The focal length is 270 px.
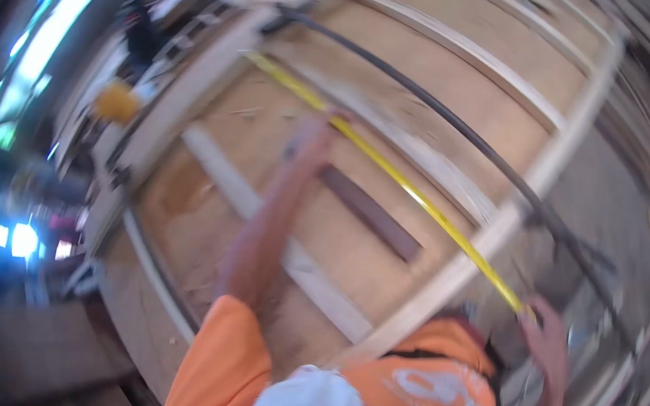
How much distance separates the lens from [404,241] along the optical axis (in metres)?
0.429

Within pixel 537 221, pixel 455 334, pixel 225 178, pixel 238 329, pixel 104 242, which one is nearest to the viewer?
pixel 238 329

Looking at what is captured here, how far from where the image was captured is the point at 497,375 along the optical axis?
38.3 centimetres

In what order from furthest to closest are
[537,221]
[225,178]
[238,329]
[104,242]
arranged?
[104,242], [225,178], [537,221], [238,329]

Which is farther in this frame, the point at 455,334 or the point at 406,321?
the point at 455,334

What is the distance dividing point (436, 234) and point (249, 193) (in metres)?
0.363

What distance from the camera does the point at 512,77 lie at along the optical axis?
0.443m

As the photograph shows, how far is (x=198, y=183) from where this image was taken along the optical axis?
0.580m

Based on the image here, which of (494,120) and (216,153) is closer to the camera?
(494,120)

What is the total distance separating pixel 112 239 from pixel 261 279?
66.1 centimetres

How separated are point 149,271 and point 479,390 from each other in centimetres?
70.4

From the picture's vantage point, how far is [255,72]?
1.949 feet

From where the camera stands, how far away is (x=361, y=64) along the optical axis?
0.558 metres

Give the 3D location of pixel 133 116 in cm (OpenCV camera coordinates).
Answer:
(-74.9, -34.8, 82.8)

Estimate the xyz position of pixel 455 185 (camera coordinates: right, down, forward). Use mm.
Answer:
(222, -32, 427)

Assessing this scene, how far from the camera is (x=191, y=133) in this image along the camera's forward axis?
1.965ft

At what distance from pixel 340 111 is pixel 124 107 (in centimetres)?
91.3

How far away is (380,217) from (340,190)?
0.092 m

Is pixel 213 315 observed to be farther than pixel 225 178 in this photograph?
No

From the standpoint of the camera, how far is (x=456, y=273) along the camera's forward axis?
0.396m

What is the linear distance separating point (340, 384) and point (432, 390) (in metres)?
0.174

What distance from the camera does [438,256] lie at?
446 mm

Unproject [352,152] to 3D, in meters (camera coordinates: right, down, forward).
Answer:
(0.053, -0.099, 0.521)
